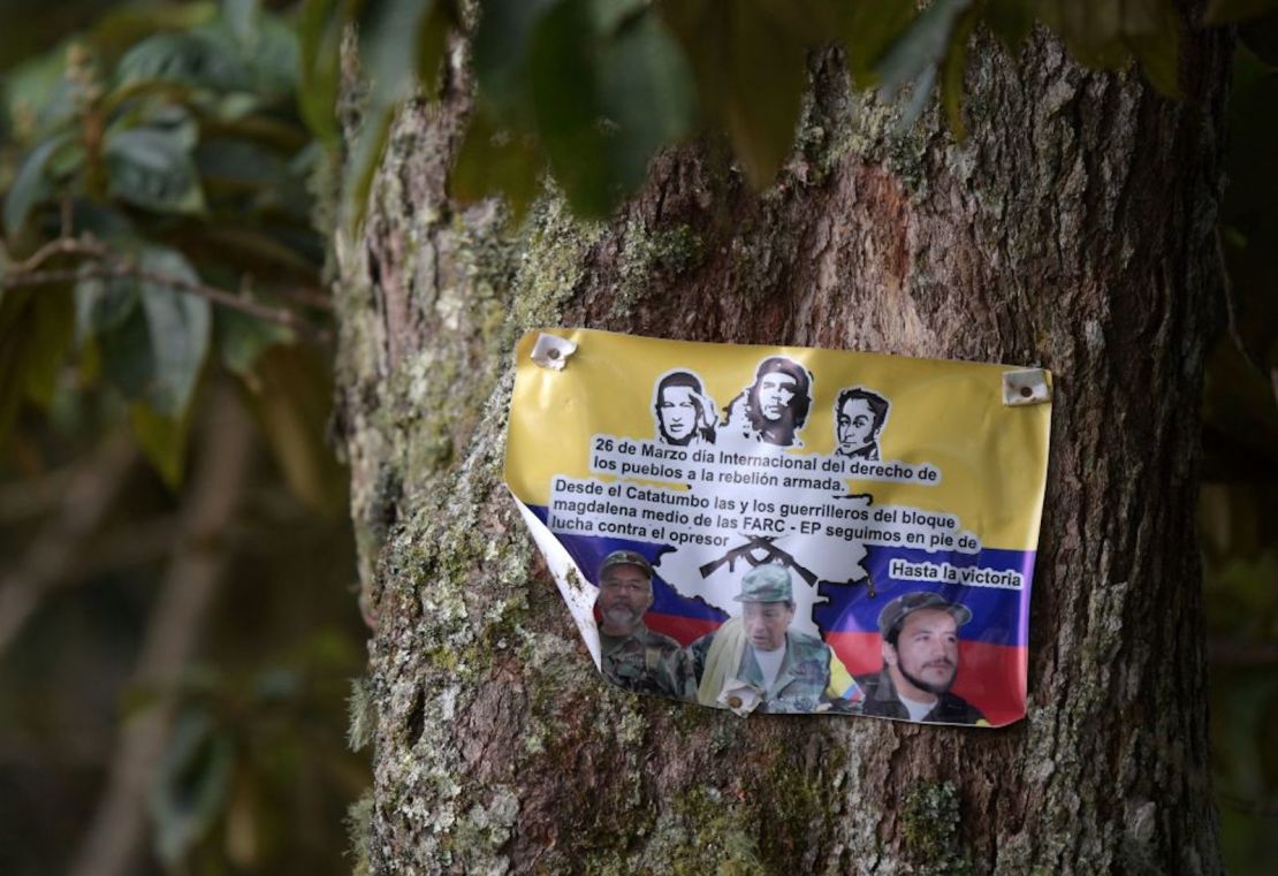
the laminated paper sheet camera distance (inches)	40.9
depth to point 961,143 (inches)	41.2
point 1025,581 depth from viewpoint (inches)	40.8
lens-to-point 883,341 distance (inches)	41.8
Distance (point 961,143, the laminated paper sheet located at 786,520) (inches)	8.6
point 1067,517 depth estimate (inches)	41.2
